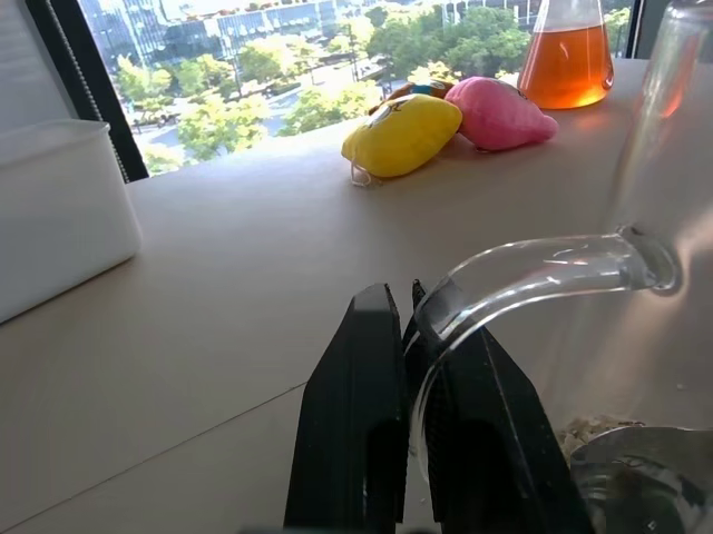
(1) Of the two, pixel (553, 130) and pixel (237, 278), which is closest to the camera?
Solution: pixel (237, 278)
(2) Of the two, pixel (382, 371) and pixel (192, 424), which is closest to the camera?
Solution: pixel (382, 371)
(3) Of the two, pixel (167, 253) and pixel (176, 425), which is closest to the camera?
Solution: pixel (176, 425)
